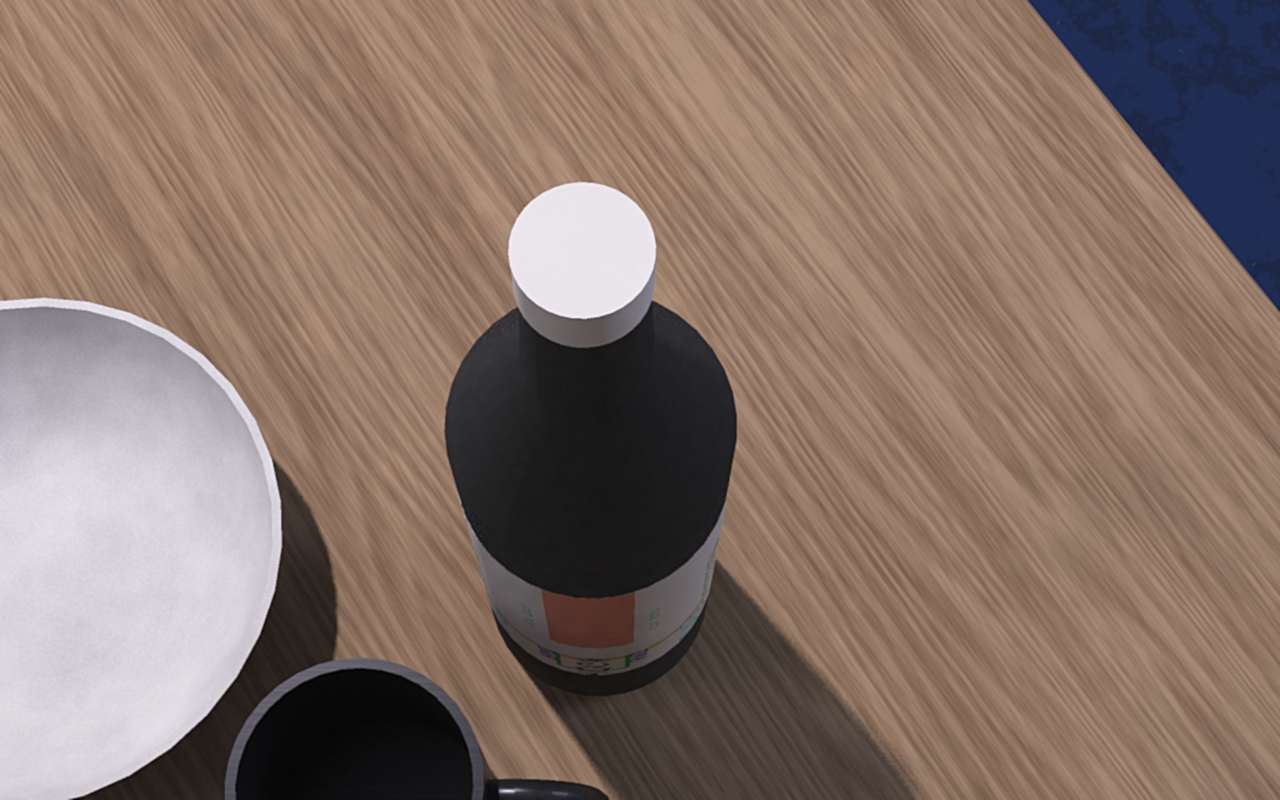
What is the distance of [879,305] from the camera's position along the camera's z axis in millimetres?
719

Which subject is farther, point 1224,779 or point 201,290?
point 201,290

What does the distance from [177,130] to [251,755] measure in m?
0.267

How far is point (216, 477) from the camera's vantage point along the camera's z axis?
676 millimetres

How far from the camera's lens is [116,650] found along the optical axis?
67.1 cm

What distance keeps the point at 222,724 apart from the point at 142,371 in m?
0.125

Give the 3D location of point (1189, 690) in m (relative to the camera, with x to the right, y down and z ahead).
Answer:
(0.189, 0.100, 0.674)

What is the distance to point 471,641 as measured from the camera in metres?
0.678

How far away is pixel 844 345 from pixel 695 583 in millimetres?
168

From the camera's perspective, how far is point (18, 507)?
27.06 inches

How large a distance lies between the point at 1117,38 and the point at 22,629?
4.182 feet

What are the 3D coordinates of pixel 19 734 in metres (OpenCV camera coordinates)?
(-0.207, 0.112, 0.654)

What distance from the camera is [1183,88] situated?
1695 millimetres

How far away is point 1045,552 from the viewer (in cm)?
68.9

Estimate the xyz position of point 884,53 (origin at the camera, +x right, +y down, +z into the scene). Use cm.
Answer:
(9.4, -13.3, 75.2)

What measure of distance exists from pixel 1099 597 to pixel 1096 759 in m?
0.056

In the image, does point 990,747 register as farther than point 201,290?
No

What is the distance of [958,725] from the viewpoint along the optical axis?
0.670 m

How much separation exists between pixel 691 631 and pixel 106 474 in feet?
0.708

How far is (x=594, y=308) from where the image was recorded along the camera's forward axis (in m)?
0.395
